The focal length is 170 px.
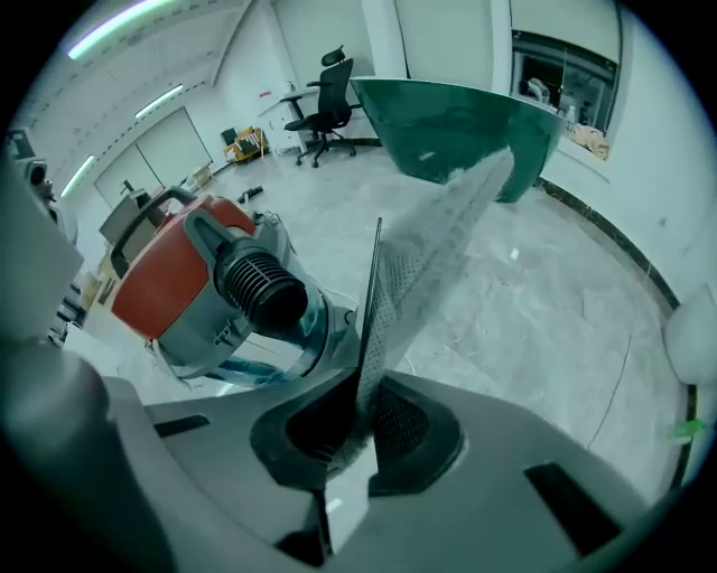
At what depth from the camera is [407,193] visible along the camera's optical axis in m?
0.85

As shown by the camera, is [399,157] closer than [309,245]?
No

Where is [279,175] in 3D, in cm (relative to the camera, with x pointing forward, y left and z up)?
(152.4, 84.4, 118.5)

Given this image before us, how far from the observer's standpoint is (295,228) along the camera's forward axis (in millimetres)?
836

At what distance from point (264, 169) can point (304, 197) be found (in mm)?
1618

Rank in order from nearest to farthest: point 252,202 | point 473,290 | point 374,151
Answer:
point 473,290 → point 252,202 → point 374,151

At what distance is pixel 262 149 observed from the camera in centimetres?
265.6

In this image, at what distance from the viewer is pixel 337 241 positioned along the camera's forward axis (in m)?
0.71

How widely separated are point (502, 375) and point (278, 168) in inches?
101.68

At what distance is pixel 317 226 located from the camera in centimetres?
80.7

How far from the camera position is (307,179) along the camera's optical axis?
124.3cm

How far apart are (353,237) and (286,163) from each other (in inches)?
75.88

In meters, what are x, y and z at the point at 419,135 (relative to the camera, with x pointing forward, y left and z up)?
(0.683, -0.317, 0.782)

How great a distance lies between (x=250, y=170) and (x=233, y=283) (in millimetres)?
3275

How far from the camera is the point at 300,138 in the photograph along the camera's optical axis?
1.58 meters

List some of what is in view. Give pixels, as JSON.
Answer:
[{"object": "green counter", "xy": [471, 123]}, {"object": "vacuum cleaner", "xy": [168, 279]}]

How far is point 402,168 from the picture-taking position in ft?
3.15

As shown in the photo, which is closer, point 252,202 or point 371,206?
point 371,206
